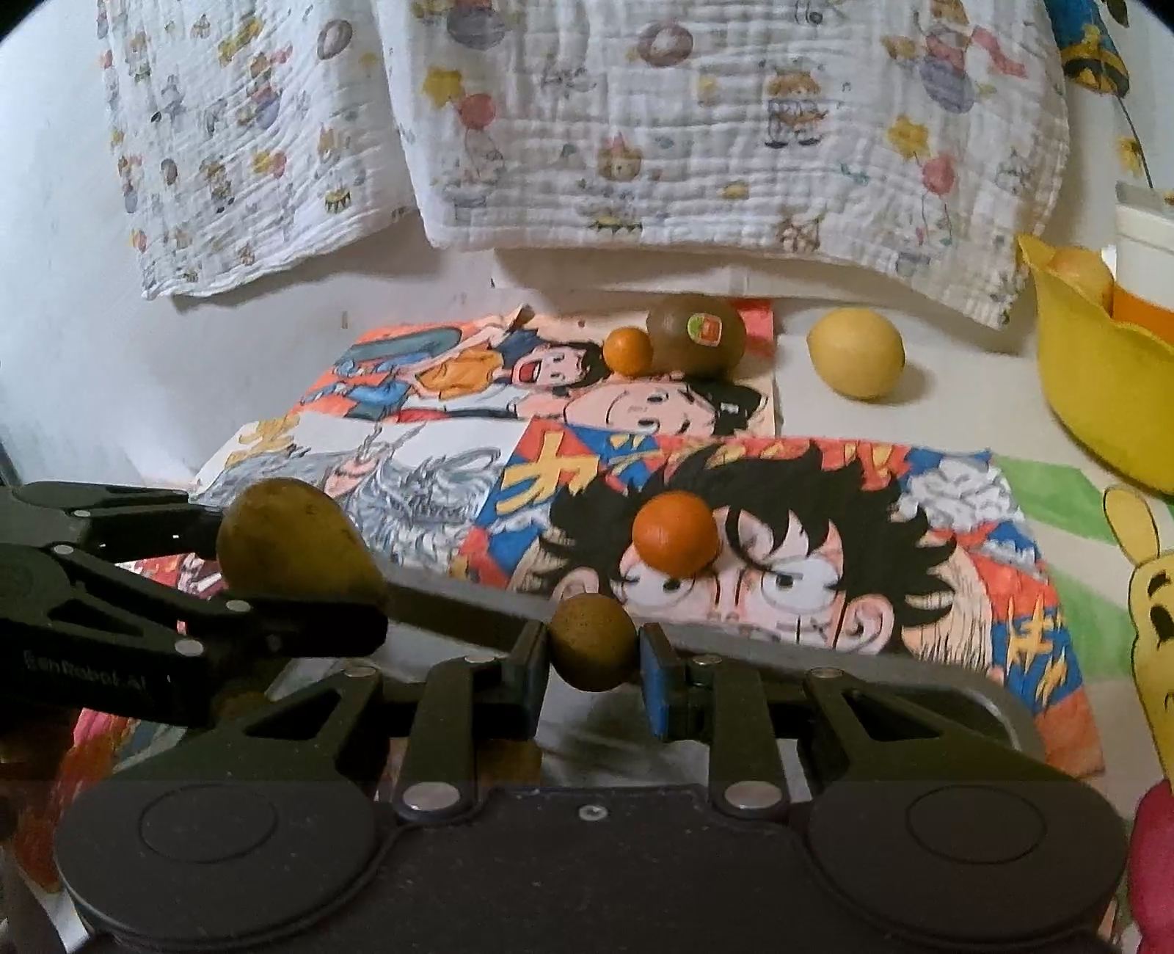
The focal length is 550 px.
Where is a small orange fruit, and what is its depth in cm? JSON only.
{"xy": [674, 531], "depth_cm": 20.6}
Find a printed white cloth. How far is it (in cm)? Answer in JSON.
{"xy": [254, 140], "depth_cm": 37.0}
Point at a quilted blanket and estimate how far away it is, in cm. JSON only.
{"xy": [894, 137], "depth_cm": 24.5}
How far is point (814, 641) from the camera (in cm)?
18.2
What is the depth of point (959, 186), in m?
0.246
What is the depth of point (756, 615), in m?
0.196
